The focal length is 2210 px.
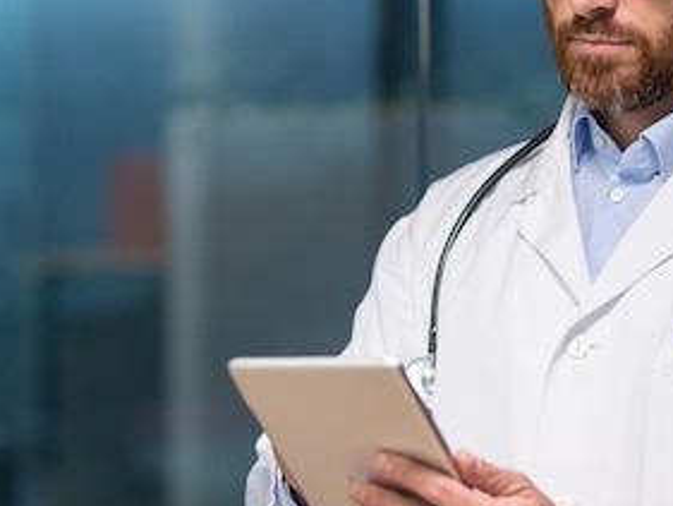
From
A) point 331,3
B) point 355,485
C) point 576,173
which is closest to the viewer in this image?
point 355,485

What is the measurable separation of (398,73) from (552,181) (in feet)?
5.71

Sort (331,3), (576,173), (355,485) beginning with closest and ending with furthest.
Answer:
(355,485), (576,173), (331,3)

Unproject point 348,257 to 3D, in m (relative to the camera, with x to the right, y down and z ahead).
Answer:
(0.02, 0.01, 3.64)

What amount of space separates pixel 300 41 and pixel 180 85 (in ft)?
0.77

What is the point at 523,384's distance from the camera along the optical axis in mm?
1827

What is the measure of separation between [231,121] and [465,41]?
0.73 metres

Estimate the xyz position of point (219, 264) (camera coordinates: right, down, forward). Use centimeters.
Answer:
(-20, 2, 377)

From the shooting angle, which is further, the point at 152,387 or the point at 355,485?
the point at 152,387

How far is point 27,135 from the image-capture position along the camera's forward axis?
12.7 feet

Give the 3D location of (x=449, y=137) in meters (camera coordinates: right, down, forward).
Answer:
(0.16, -0.16, 3.09)

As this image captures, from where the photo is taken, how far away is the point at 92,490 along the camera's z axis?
3875 mm

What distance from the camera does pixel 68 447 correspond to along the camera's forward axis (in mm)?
3884

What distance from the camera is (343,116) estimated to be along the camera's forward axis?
364cm

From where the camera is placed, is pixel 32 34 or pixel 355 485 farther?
pixel 32 34

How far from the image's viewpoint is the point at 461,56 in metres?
3.14

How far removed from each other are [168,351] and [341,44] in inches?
24.1

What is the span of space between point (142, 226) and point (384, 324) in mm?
1880

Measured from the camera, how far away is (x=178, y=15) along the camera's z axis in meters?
3.80

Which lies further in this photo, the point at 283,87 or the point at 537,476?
the point at 283,87

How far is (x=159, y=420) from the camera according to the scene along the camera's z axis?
3.82 m

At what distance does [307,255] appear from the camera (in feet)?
12.1

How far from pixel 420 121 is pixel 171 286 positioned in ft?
3.21
